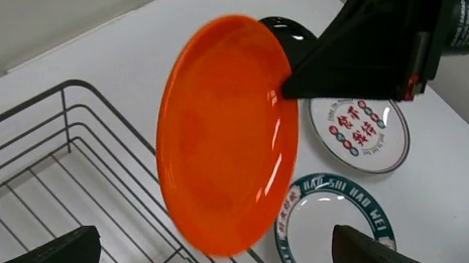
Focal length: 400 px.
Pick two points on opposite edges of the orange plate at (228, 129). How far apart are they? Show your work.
Physical span ≈ 14.2 cm
Opposite edges: (227, 16), (227, 256)
Apparent span = 256 − 16 = 240 px
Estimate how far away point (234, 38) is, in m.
0.24
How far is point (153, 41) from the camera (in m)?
0.61
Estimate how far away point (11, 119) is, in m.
0.49
